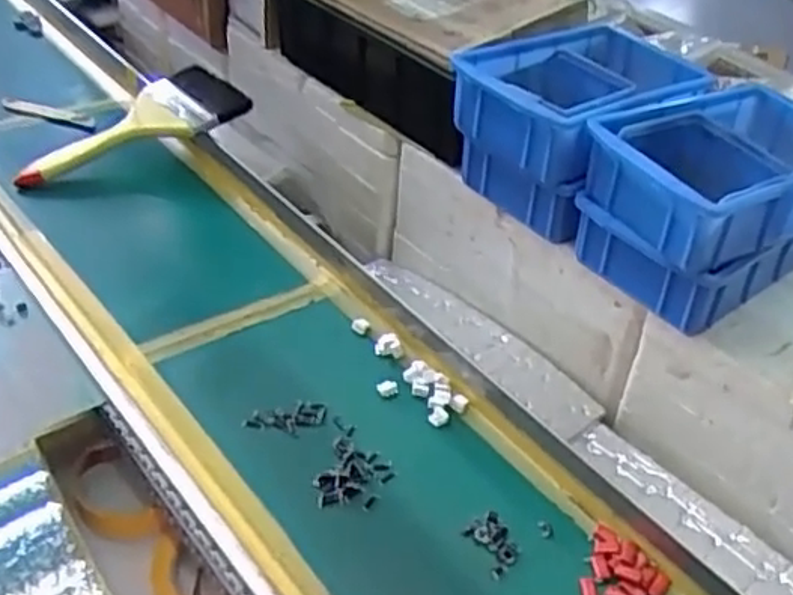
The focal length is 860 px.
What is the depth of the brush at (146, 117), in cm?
85.9
